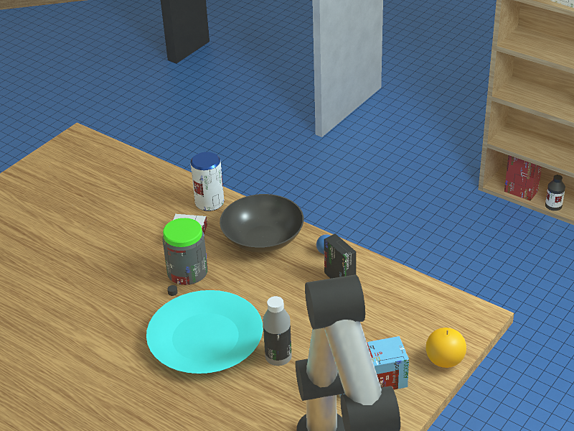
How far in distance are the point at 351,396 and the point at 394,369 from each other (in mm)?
425

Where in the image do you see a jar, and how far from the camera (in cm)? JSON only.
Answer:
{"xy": [184, 251], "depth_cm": 217.9}

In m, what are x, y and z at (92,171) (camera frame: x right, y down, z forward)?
(-0.460, -0.105, 2.564)

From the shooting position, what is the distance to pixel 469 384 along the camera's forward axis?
10.444ft

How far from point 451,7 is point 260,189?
5.159 feet

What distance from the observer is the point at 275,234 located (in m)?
2.353

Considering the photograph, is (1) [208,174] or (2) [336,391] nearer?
(2) [336,391]

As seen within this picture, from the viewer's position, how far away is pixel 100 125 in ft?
14.137

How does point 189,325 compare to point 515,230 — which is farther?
point 515,230

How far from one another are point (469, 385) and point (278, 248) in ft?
3.745

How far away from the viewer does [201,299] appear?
218.6 cm

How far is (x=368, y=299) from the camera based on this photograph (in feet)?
7.190

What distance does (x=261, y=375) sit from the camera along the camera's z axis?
2.041 meters

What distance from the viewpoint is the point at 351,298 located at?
4.980 ft

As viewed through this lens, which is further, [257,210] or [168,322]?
[257,210]

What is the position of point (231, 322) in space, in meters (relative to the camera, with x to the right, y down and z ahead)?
(-0.110, 0.212, 2.148)

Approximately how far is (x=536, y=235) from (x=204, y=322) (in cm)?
185.3

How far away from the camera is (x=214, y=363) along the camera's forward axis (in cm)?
205.7

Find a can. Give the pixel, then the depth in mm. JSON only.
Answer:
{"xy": [207, 181], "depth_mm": 2373}
